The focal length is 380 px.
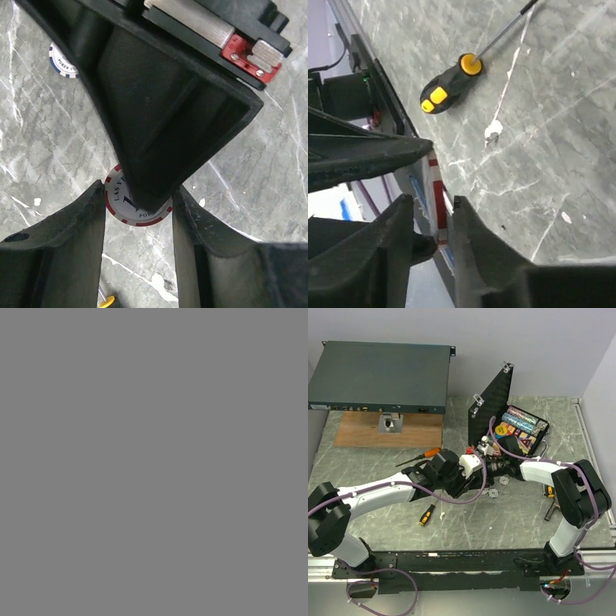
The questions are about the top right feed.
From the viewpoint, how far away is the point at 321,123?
15.3cm

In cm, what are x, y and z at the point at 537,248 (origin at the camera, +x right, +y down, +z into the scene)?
(5.0, 6.3, 25.6)

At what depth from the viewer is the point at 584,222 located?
20.8 cm

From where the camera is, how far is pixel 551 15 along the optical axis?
192mm

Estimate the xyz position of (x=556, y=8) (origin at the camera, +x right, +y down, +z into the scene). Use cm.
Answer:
(4.6, -7.1, 18.7)

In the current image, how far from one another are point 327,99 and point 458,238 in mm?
430

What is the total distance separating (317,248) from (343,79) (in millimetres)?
383

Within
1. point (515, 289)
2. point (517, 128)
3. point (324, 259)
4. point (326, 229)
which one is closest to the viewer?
point (515, 289)

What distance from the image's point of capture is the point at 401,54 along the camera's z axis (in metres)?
0.410

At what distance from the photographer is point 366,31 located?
516 mm

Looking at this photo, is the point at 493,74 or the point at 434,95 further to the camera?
the point at 434,95

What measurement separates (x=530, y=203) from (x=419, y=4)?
20.3 centimetres

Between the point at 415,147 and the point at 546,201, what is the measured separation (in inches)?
4.97

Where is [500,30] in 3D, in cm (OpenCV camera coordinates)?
(2.2, -7.2, 22.2)

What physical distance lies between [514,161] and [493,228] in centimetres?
7.6

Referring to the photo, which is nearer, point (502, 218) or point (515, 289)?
point (515, 289)

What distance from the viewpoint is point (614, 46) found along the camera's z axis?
163 millimetres

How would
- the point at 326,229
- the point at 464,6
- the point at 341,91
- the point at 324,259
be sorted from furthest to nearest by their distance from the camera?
the point at 341,91, the point at 464,6, the point at 326,229, the point at 324,259

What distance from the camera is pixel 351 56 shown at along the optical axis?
567 mm

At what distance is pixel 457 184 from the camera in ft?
1.165

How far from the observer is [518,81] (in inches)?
9.07

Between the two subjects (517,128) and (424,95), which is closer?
(517,128)

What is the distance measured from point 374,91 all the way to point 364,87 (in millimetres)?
18
